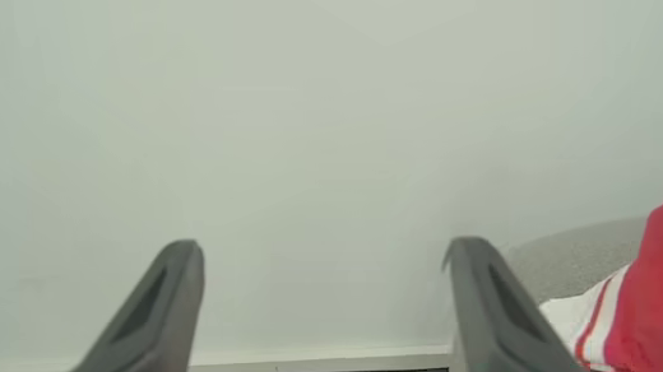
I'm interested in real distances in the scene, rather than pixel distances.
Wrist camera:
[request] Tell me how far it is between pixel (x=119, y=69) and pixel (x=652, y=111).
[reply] Just about 45.4 centimeters.
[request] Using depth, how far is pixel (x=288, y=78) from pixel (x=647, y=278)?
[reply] I get 36.8 centimeters.
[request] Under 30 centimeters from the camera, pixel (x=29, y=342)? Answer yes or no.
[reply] No
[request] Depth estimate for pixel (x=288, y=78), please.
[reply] It's about 54.0 centimeters away.
